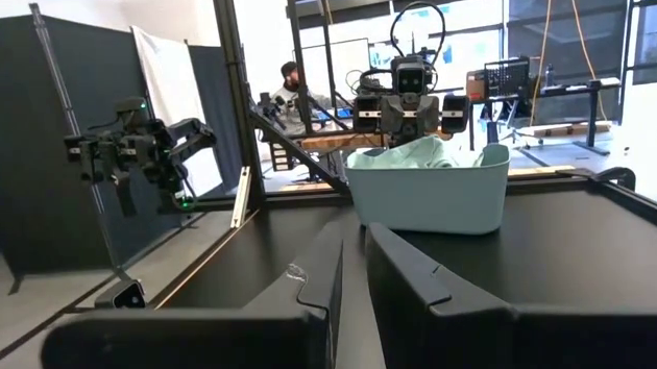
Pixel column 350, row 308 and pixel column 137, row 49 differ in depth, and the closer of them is pixel column 350, row 308.
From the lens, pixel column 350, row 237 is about 60.6 centimeters away.
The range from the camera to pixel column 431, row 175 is 54.0 centimeters.
